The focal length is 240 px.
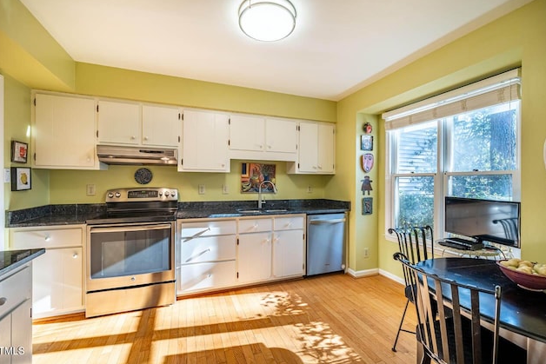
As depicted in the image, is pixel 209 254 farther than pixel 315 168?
No

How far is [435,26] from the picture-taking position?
1923 millimetres

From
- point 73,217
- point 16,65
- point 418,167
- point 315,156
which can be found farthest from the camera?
point 315,156

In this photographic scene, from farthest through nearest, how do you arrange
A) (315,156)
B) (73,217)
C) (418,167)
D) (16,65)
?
(315,156)
(418,167)
(73,217)
(16,65)

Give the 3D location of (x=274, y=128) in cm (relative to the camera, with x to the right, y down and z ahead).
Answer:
(2, -76, 340)

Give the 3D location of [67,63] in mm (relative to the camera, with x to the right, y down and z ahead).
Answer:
(-2035, -1171, 2394)

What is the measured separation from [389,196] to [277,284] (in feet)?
6.33

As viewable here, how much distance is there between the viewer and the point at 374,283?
3161mm

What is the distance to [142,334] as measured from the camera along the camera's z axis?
207 centimetres

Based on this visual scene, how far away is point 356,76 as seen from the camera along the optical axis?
2.87 m

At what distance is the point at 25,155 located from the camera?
2.38 m

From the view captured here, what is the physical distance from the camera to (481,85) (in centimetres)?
216

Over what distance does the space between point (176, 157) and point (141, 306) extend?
1.63 metres

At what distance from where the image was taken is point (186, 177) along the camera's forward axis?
3.23 meters

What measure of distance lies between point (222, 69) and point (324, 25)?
125 cm

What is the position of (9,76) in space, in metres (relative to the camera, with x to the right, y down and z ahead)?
(-2.36, -0.95, 2.17)

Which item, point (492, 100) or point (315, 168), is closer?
point (492, 100)

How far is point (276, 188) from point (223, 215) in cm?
113

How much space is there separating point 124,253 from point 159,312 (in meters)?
0.69

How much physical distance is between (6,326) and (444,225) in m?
3.44

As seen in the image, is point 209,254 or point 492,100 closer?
point 492,100

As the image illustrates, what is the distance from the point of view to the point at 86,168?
2.63 metres

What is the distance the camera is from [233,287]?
9.68 feet
